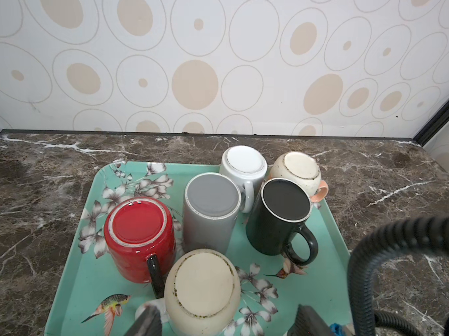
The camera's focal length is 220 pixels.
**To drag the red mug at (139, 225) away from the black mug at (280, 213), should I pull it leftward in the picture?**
yes

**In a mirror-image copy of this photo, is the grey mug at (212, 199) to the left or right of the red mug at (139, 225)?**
left

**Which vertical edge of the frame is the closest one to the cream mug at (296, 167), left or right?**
right

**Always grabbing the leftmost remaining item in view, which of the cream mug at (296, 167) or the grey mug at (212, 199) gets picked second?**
the cream mug

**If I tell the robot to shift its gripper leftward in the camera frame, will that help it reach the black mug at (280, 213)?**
no

